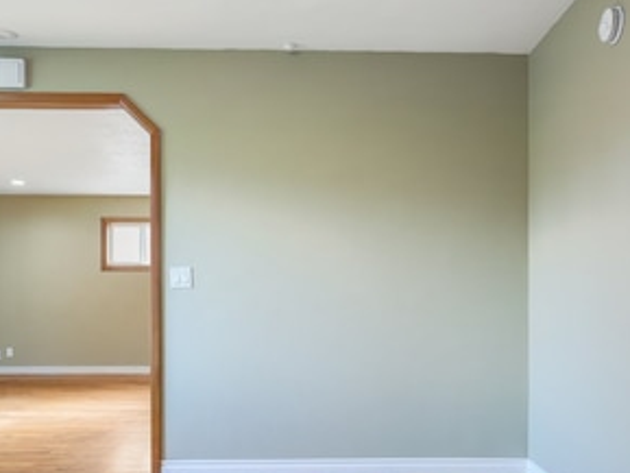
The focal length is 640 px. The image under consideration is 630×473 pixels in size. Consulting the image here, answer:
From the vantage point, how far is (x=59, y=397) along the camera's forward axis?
653 cm

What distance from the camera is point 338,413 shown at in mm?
3496

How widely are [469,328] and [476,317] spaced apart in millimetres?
71

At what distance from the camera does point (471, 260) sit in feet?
11.7

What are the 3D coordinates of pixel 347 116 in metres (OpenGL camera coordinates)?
(0.19, 0.65, -3.65)

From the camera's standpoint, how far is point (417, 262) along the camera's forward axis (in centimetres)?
357

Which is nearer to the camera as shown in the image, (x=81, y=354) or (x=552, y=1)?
(x=552, y=1)

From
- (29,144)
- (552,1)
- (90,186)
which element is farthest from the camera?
(90,186)

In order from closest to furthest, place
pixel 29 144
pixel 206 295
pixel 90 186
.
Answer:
pixel 206 295
pixel 29 144
pixel 90 186

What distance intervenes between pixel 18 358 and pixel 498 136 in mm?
7243

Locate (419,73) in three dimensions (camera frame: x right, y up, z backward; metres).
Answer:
(0.59, 0.89, -3.66)

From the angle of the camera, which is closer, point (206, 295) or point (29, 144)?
point (206, 295)

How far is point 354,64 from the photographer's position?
3.67 meters

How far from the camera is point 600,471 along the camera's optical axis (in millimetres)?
2532

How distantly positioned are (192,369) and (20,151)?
3617 mm

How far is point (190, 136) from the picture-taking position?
365cm

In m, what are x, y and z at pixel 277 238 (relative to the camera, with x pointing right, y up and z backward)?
(-0.20, -0.03, -3.59)

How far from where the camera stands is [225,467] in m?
3.47

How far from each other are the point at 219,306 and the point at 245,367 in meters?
0.37

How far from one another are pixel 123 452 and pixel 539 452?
2.63m

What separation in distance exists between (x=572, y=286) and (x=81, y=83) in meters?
2.79

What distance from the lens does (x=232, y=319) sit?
355 centimetres
